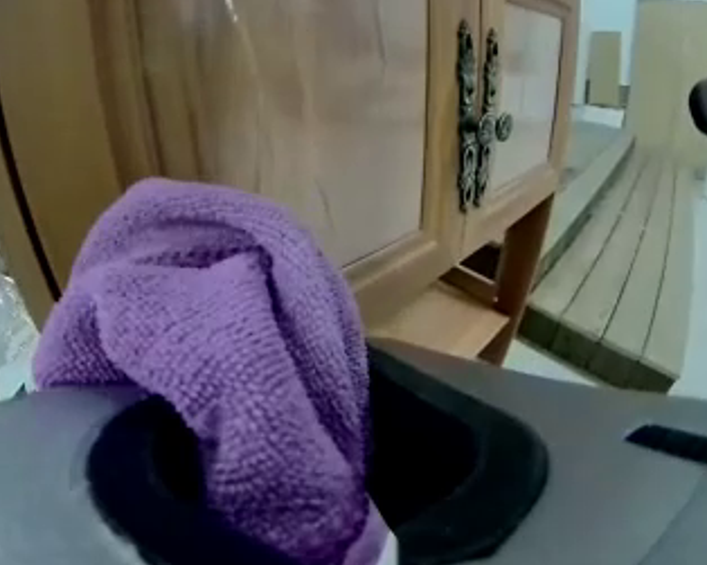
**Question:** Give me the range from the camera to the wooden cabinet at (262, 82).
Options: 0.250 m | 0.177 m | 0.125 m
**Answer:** 0.125 m

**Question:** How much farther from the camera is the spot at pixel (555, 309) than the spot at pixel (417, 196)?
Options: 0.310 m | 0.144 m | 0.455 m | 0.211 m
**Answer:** 0.455 m

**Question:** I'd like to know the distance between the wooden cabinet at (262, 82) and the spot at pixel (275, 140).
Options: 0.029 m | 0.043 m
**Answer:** 0.029 m

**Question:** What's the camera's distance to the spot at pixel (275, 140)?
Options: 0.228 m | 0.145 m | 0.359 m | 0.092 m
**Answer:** 0.145 m

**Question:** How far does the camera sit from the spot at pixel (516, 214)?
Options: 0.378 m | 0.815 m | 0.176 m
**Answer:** 0.378 m

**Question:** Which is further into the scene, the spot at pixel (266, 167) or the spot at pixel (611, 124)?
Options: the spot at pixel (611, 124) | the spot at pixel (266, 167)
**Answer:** the spot at pixel (611, 124)

